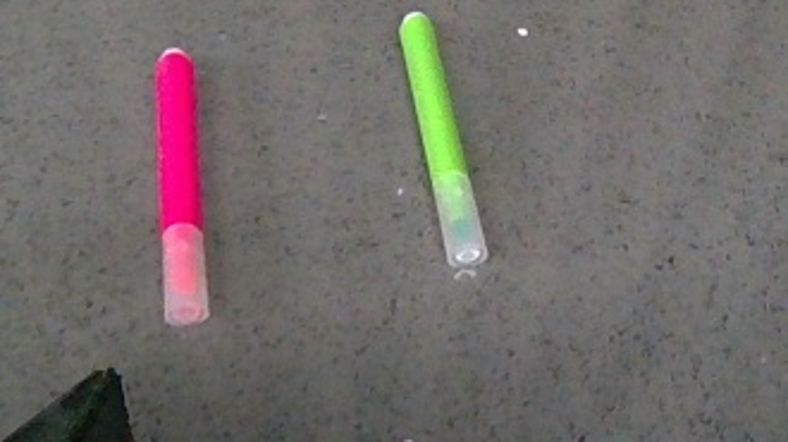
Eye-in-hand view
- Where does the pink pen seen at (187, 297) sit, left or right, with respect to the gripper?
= left
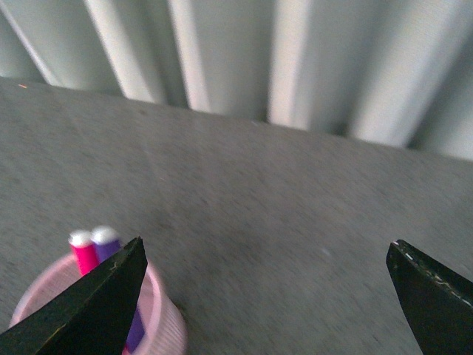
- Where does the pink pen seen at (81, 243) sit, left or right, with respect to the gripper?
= left
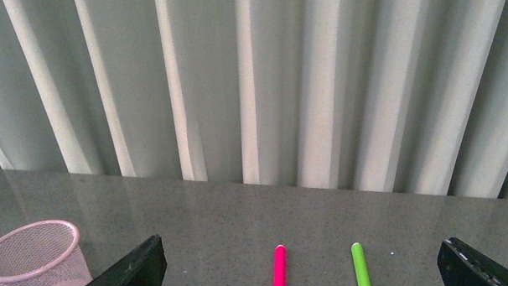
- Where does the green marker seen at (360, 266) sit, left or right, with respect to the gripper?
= right
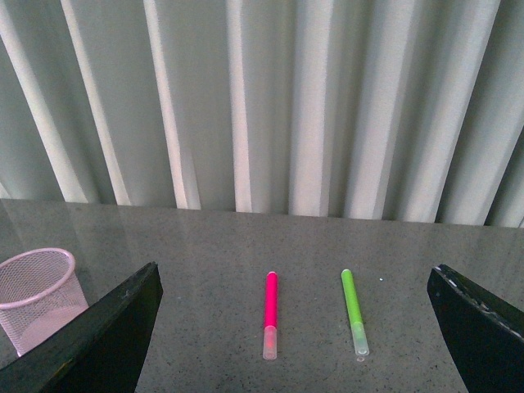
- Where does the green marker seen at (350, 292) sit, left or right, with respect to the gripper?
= right
